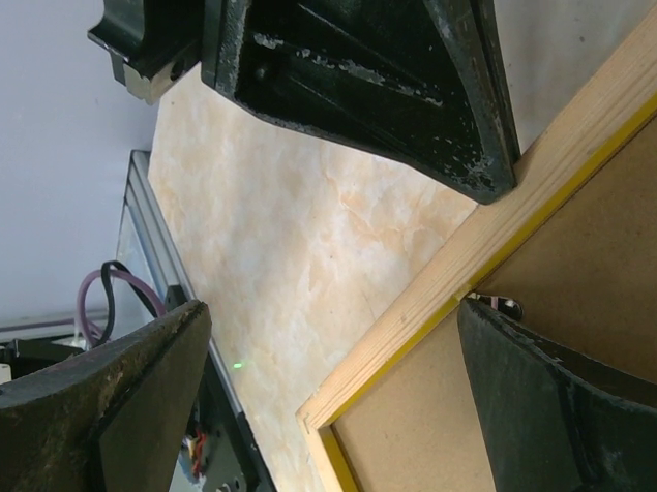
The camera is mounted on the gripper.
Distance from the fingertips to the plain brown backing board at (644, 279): 8.8 centimeters.
